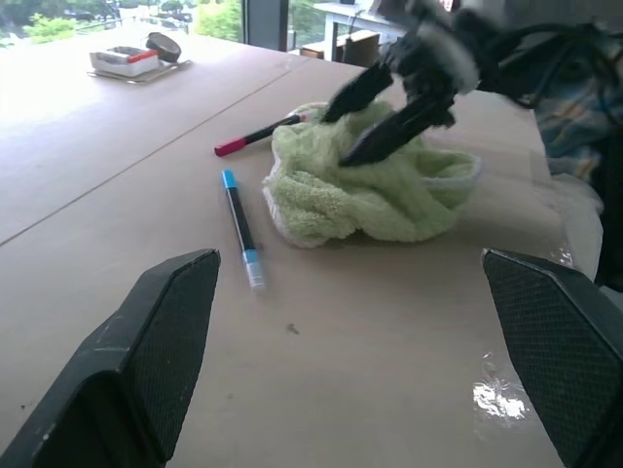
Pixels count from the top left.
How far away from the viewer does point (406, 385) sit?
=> ~19.0 centimeters
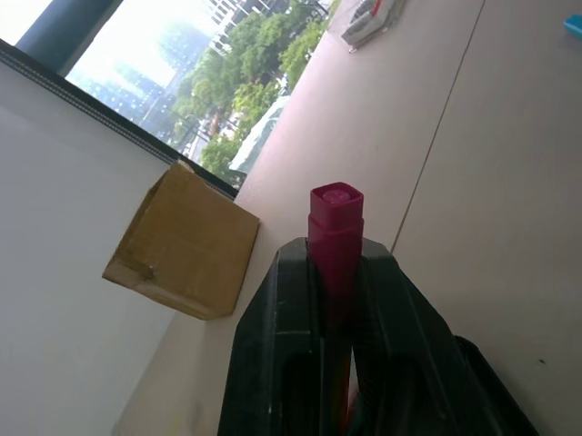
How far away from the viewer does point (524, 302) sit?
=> ~16.7 centimeters
